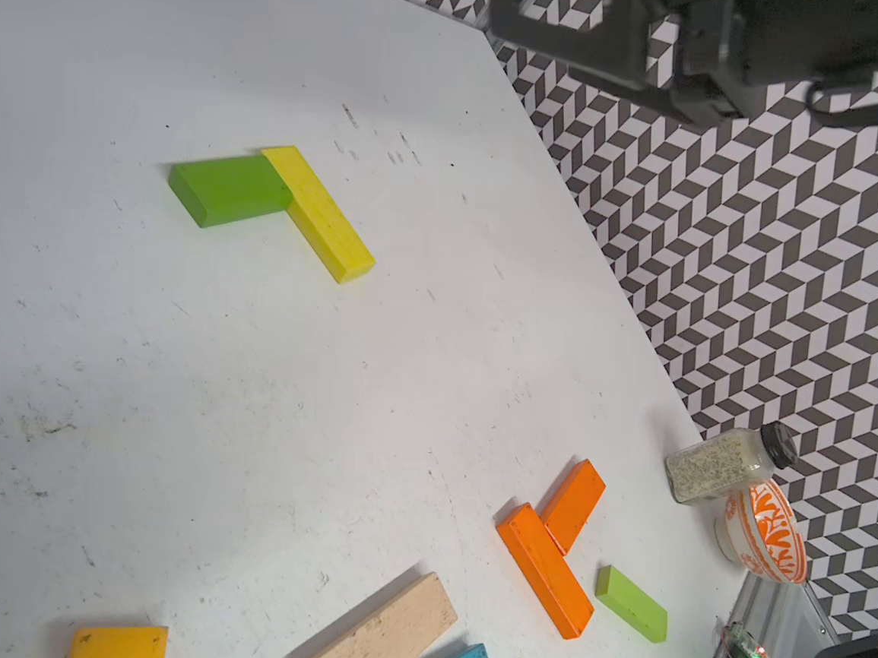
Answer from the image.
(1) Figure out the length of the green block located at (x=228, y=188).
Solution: It's about 6.3 centimetres long.
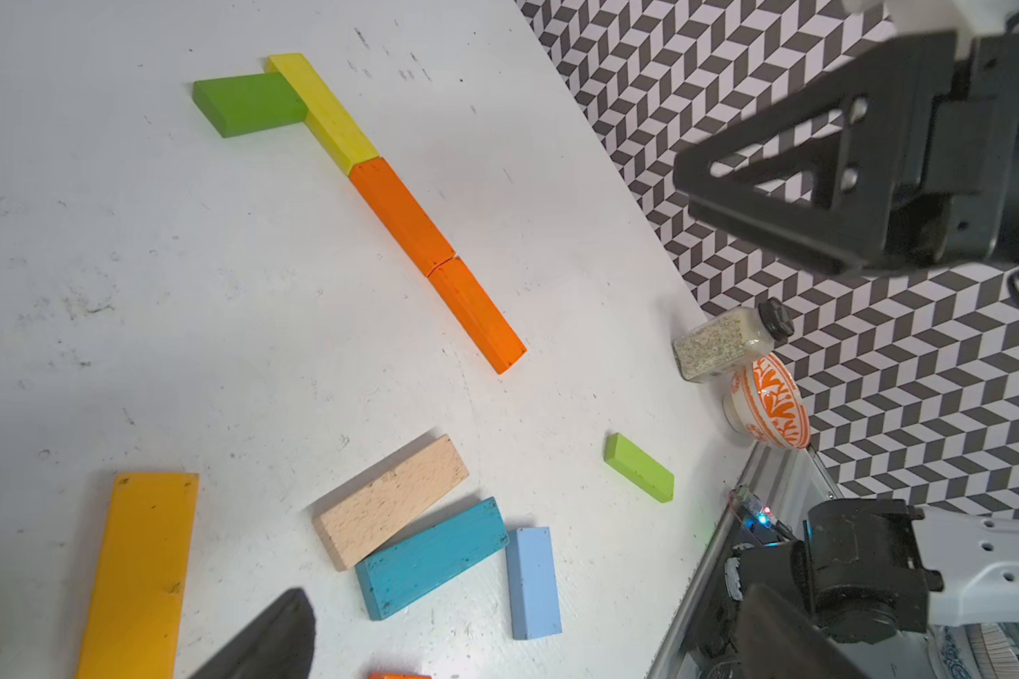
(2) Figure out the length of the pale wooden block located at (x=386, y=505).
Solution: It's about 9.0 centimetres long.
